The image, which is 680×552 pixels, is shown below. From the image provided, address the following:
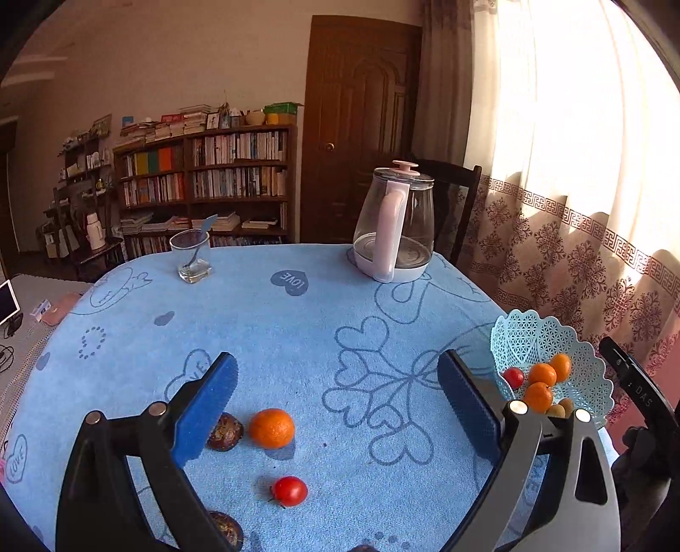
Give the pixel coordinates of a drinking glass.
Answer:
(191,257)

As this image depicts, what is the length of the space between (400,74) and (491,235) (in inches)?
57.95

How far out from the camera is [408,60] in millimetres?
1440

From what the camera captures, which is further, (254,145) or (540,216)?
(254,145)

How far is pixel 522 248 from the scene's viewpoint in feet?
2.574

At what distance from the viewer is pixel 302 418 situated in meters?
0.228

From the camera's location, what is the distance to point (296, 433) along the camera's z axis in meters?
0.213

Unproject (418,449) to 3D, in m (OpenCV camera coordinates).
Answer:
(0.076, 0.159, 0.200)

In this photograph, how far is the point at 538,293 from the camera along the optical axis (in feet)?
2.247

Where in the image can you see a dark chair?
(455,204)

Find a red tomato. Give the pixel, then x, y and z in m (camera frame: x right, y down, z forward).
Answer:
(290,491), at (-0.035, 0.159, 0.146)

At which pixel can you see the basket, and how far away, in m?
(536, 336), 0.302 m

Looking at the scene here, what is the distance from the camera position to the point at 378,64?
1465mm

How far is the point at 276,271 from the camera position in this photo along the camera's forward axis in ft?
1.507

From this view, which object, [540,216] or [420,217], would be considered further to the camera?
[540,216]

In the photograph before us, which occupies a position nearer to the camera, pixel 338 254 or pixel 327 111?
pixel 338 254

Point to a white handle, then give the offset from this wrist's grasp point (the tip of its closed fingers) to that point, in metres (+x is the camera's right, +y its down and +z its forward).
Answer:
[393, 225], offset (0.079, -0.111, 0.227)

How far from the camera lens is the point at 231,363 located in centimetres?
10.4

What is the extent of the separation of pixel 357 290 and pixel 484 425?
36.3cm

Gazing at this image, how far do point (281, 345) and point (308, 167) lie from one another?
181.5cm

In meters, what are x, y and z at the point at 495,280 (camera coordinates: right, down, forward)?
(0.727, 0.004, 1.046)

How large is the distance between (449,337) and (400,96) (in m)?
1.973
